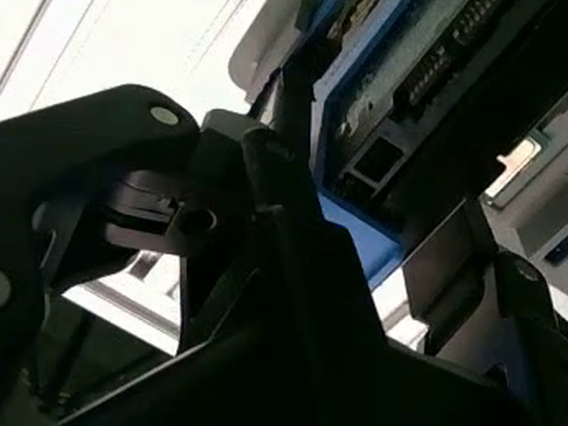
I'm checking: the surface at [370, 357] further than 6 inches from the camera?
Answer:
no
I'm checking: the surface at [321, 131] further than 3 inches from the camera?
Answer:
yes
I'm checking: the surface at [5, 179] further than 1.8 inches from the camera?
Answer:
yes
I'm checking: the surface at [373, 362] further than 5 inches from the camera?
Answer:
no
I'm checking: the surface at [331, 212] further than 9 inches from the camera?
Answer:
no
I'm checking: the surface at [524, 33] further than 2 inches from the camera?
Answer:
yes
